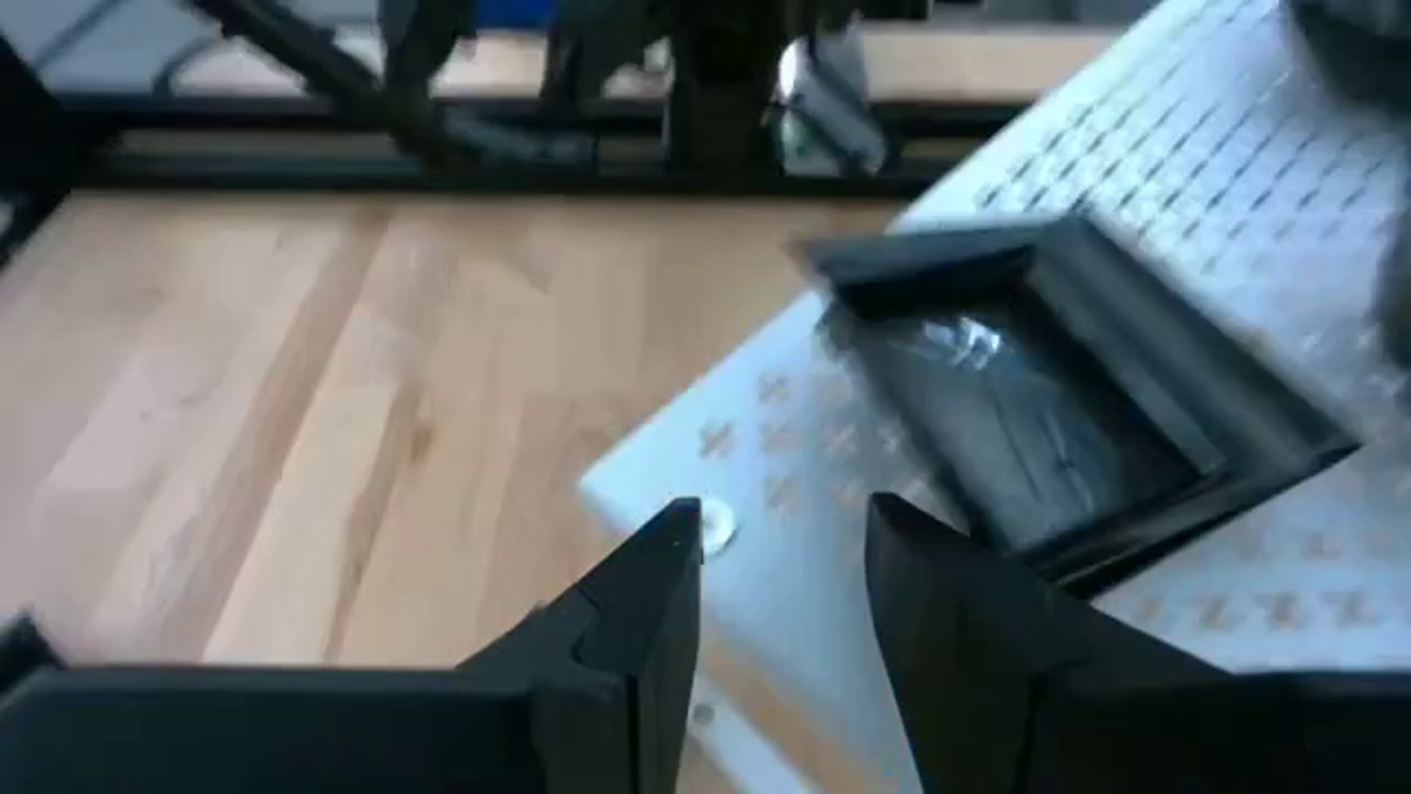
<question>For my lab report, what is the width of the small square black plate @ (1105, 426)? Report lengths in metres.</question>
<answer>0.076 metres.</answer>
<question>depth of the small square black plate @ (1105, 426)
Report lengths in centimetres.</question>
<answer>11.9 centimetres.</answer>
